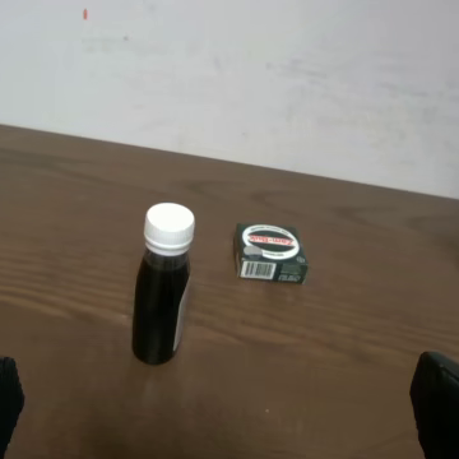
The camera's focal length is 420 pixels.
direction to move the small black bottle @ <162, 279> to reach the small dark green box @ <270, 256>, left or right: right
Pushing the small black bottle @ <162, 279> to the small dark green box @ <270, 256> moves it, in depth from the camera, farther
